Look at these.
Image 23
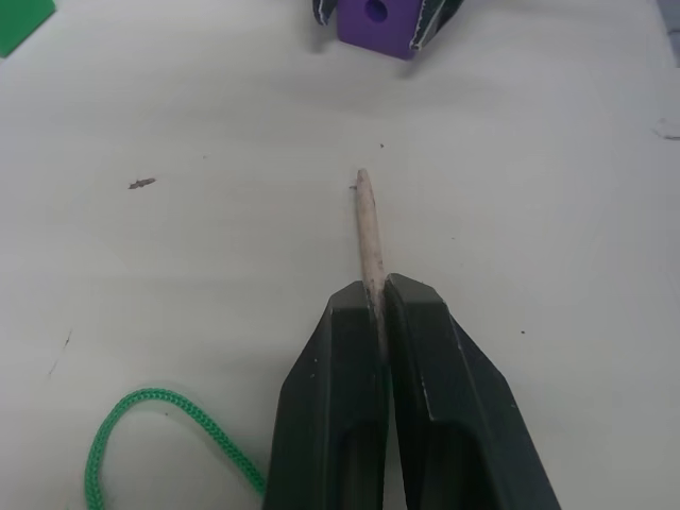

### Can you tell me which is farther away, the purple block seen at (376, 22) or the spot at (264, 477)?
The purple block seen at (376, 22)

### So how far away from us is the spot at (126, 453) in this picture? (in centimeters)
8.4 cm

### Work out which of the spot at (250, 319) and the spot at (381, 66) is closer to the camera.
The spot at (250, 319)

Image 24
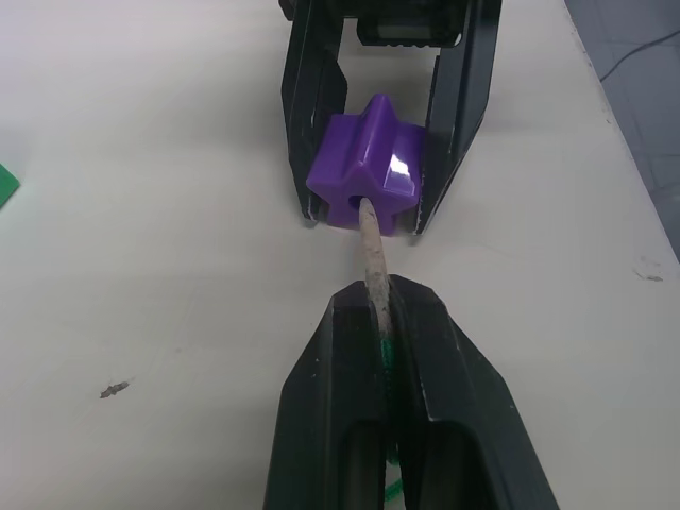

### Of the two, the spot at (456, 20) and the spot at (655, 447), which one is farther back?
The spot at (456, 20)

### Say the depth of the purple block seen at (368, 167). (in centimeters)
10.9 cm

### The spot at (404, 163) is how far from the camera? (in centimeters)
11.6 cm

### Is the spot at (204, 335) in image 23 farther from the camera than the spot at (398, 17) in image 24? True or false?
False

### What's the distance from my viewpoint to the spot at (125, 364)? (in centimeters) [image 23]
9.2 cm

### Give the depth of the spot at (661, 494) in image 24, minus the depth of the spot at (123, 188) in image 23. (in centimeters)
-2.4 cm

